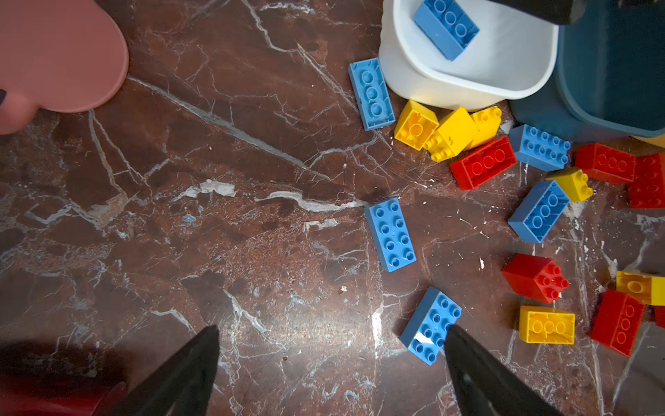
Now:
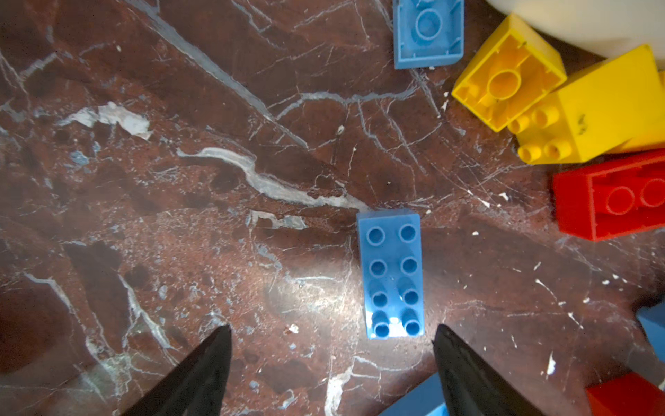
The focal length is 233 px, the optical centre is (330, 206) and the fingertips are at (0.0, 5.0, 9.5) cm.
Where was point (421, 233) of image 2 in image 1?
[400, 206]
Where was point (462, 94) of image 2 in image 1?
[399, 136]
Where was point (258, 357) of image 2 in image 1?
[326, 316]
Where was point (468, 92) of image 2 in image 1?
[401, 135]
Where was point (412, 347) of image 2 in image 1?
[412, 276]
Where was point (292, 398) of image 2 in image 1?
[352, 337]
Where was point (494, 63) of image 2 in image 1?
[409, 121]
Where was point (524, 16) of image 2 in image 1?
[415, 99]
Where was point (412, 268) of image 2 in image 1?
[401, 224]
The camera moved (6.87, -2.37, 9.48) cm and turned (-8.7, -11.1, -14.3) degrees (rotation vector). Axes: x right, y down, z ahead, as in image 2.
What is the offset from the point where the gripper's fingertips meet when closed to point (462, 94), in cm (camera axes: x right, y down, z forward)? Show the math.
In image 1: (399, 136)
Lens distortion: small, but non-square pixels can throw off triangulation
Depth: about 11.9 cm
Right of the camera: about 6.8 cm
Down from the camera: about -5.4 cm
From the fingertips = (right, down, depth) - fingertips = (6.8, -5.4, 11.9) - (0.0, 5.0, 9.5) = (6.8, -10.4, 2.4) cm
Would the fingertips close on that exact spot? no
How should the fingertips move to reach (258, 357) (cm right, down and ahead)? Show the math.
In image 1: (326, 316)
Lens distortion: small
With the camera's turn undone = (326, 316) rotated by (8.7, 11.1, 14.3) degrees = (348, 277)
Disparity in x = 348 - 258 = 90 px
Pixels from centre = 348 - 330 = 18 px
Depth = (focal length * move right - pixels from centre * move ahead) / disparity = (233 * 6.87 - 18 * 9.48) / 90 = (1600.71 - 170.64) / 90 = 1430.07 / 90 = 15.9 cm
Right of the camera: about -4.9 cm
Down from the camera: about 9.6 cm
From the fingertips = (right, down, depth) - fingertips = (-4.9, 9.6, 15.9) - (0.0, 5.0, 9.5) = (-4.9, 4.6, 6.4) cm
Would the fingertips close on that exact spot? no
